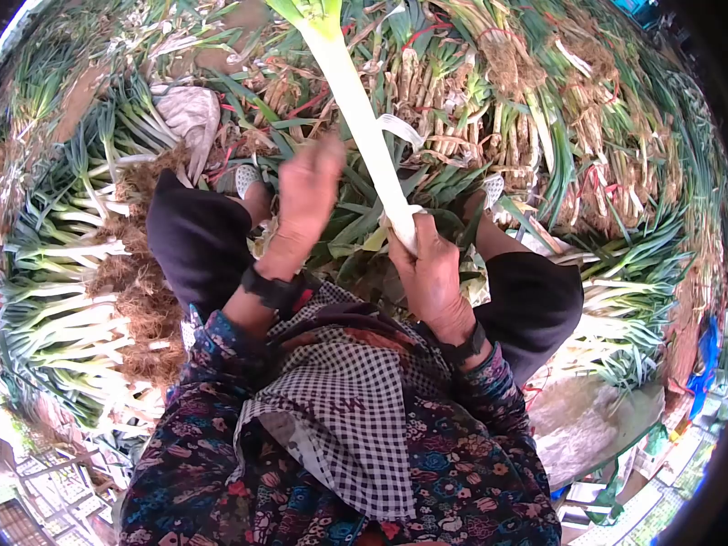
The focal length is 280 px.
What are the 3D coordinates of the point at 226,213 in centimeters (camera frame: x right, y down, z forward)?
(-21.6, -9.5, 39.8)

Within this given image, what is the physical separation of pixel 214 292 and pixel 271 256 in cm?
14.3

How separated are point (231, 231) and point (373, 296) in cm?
33.2

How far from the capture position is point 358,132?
22.2cm

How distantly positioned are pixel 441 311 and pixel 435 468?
167 millimetres

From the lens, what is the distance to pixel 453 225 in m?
0.70

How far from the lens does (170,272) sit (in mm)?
344

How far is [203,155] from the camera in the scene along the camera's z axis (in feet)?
2.44

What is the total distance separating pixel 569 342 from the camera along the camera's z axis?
2.325ft

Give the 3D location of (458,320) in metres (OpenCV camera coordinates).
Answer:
(0.111, 0.055, 0.309)

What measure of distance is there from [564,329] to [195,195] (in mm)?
661

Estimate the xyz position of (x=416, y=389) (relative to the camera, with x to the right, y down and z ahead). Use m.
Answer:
(0.069, 0.145, 0.325)

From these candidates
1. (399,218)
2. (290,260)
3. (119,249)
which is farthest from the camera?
(119,249)

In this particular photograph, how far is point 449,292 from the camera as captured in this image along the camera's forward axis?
0.980ft

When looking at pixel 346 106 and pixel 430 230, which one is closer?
pixel 346 106

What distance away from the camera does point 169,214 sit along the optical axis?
13.17 inches

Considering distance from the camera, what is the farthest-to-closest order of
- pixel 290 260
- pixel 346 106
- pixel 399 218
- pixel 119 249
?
1. pixel 119 249
2. pixel 290 260
3. pixel 399 218
4. pixel 346 106

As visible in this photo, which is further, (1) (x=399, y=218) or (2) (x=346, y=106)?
(1) (x=399, y=218)

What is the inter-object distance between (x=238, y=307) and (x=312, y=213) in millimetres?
136

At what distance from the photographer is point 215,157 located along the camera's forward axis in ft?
2.57

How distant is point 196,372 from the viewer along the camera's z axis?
273 millimetres

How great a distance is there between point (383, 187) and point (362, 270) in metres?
0.36
